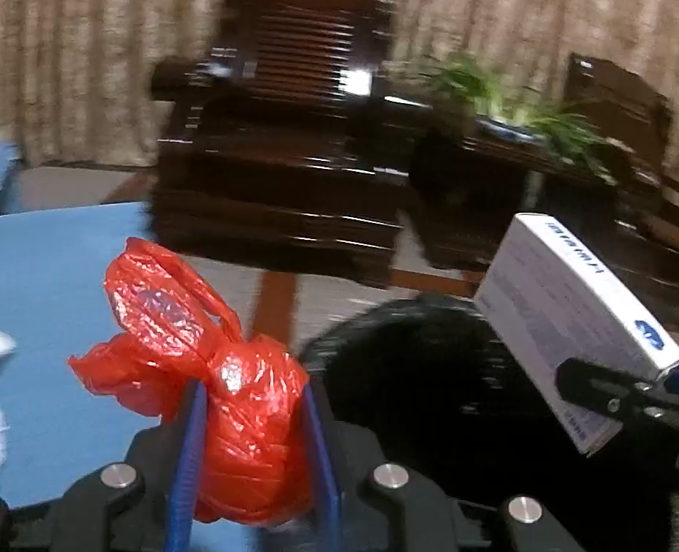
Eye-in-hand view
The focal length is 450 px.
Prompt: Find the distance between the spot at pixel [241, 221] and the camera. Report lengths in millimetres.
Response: Roughly 1335 millimetres

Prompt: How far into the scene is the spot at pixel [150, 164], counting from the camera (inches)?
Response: Roughly 81.2 inches

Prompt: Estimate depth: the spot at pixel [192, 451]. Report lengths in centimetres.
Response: Roughly 8.9 centimetres

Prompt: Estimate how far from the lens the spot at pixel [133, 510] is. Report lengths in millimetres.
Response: Roughly 65 millimetres

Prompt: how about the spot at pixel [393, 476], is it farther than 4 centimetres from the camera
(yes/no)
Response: Yes

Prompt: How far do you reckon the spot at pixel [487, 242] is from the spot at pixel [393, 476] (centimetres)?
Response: Roughly 170.8 centimetres

